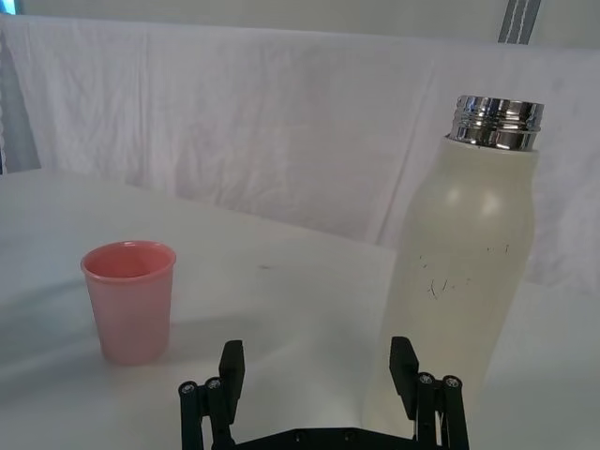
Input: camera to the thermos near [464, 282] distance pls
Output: The camera is 186 mm from the thermos near [464, 282].
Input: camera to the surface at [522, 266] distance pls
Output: The camera is 189 mm from the surface at [522, 266].
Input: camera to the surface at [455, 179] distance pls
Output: The camera is 185 mm from the surface at [455, 179].
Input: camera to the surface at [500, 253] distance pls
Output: The camera is 179 mm from the surface at [500, 253].
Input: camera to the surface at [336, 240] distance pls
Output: The camera is 602 mm from the surface at [336, 240].
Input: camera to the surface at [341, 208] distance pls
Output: The camera is 647 mm from the surface at [341, 208].
